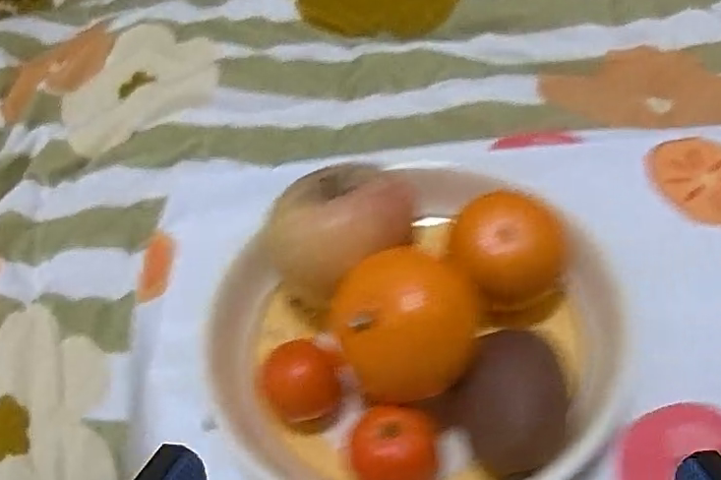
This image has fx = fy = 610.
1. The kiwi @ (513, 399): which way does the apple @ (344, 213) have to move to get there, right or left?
right
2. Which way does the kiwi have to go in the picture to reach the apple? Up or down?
up
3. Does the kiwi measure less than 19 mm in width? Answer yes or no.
no
